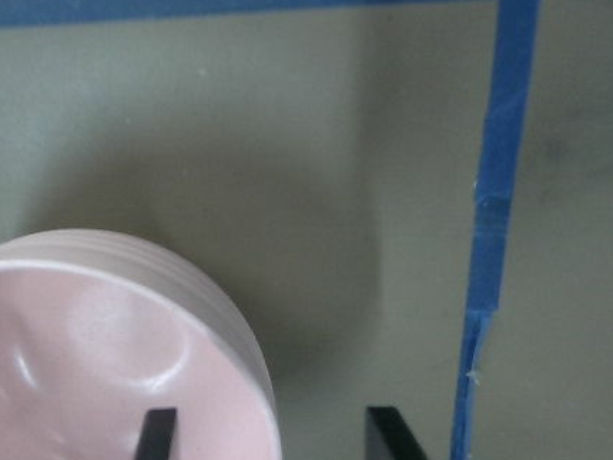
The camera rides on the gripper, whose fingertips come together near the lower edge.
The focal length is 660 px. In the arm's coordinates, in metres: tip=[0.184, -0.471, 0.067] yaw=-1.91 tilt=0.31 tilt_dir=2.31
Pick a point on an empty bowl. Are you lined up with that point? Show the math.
Empty bowl: pixel (36, 392)
Going straight down, the gripper lands at: (274, 421)
Error right in the image ~ -0.092 m
Error up in the image ~ -0.038 m (measured in the arm's xy plane; from this camera angle, the point appears above the landing spot)
Image right, in the arm's axes = (cos(yaw), sin(yaw)) = (cos(-1.91), sin(-1.91)) = (-0.333, -0.943)
Image up, in the arm's axes = (-sin(yaw), cos(yaw)) = (0.943, -0.333)
Move = error right * image right + error up * image up = -0.092 * (-0.333, -0.943) + (-0.038) * (0.943, -0.333) = (-0.005, 0.099) m
Target = tip + move = (0.184, -0.471) + (-0.005, 0.099) = (0.179, -0.372) m
Distance to move = sqrt((-0.005)**2 + 0.099**2) = 0.099 m
Lined up (within 0.02 m)? 0.099 >= 0.02, so no
